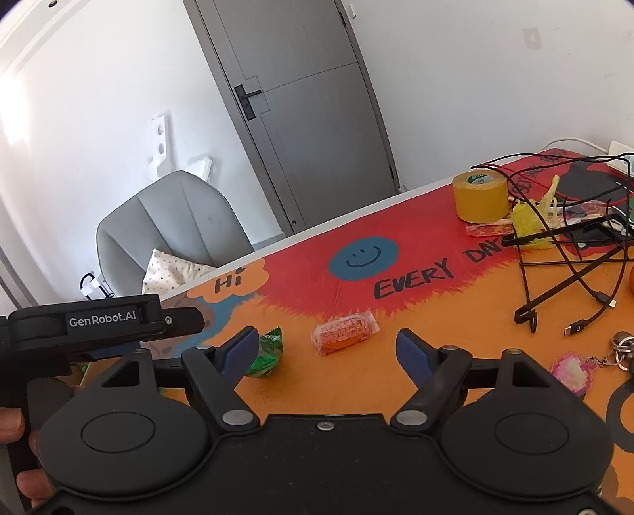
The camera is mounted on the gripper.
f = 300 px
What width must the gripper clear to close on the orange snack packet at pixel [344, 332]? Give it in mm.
29 mm
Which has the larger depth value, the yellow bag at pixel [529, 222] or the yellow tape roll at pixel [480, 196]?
the yellow tape roll
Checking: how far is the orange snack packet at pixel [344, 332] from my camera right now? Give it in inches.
10.7 in
